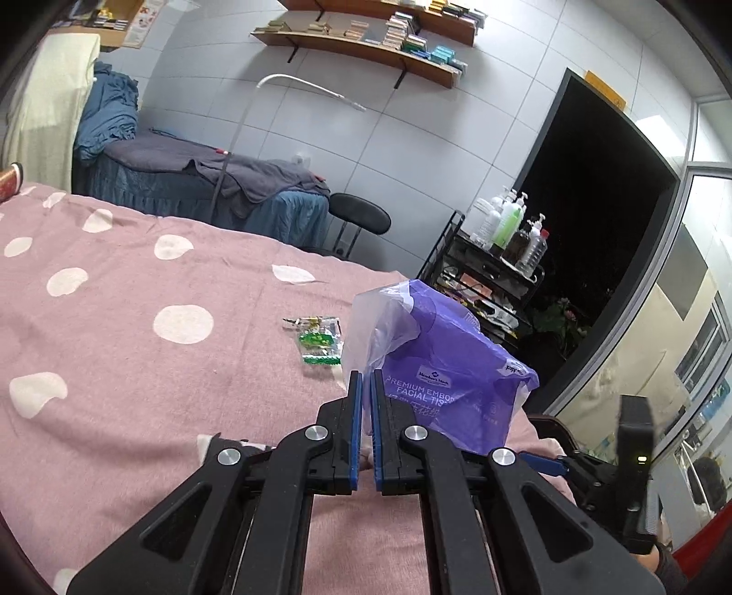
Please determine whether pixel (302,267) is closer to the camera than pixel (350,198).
yes
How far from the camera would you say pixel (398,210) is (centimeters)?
about 133.0cm
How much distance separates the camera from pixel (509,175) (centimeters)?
about 112.2cm
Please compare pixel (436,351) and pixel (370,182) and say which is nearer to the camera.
pixel (436,351)
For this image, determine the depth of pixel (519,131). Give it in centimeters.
about 101.8cm
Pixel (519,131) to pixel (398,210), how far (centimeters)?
about 75.8cm
